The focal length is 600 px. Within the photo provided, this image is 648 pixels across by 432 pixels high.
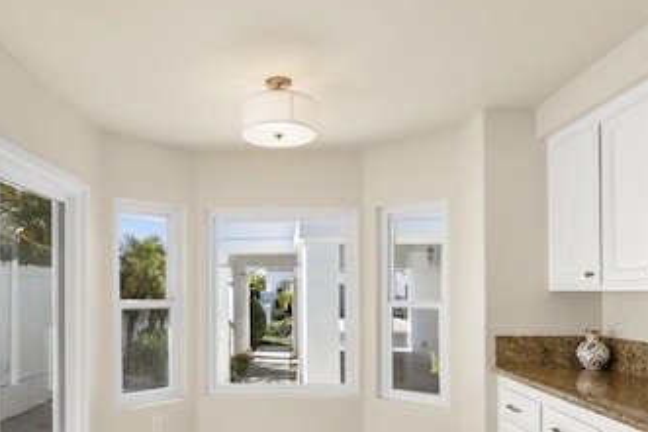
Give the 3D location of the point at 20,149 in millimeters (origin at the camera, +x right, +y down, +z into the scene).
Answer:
(-1405, -304, 2730)

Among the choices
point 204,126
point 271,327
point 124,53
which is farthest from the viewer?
point 271,327

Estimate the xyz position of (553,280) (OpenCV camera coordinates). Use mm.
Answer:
(1294, 379, 3535)

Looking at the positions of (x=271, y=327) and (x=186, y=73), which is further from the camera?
(x=271, y=327)

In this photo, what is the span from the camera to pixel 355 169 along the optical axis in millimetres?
4586

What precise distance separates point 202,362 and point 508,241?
7.59ft

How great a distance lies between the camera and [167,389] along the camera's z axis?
4212mm

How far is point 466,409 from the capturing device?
12.5 feet

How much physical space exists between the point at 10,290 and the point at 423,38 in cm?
221

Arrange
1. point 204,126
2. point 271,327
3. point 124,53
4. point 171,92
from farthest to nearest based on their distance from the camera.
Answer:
point 271,327, point 204,126, point 171,92, point 124,53

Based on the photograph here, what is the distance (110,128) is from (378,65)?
1.87 meters

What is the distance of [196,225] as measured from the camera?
4.47 metres

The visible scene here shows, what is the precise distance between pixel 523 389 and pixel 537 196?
116 centimetres

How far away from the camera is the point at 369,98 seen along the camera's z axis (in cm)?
342

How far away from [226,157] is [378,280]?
145cm

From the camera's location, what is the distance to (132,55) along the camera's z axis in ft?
8.95

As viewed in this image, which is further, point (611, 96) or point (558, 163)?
point (558, 163)

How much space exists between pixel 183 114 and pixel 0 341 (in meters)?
1.64

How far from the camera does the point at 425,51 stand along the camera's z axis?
2817mm

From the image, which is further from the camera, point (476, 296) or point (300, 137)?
point (476, 296)

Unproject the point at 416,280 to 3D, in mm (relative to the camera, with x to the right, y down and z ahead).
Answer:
(645, 472, 4351)

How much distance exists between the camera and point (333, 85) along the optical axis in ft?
10.4

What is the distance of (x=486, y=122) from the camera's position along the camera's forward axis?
3.71 meters
